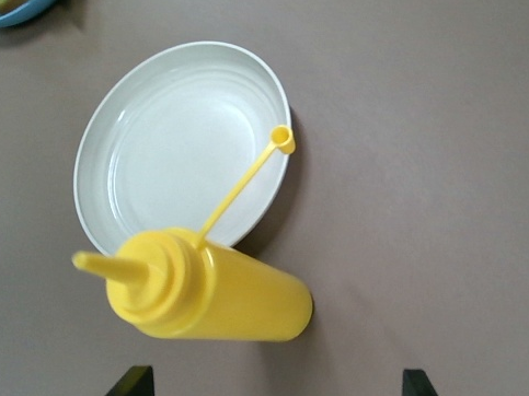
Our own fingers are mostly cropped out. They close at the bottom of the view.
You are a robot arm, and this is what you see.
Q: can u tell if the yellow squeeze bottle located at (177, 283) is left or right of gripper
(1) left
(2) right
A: (1) left
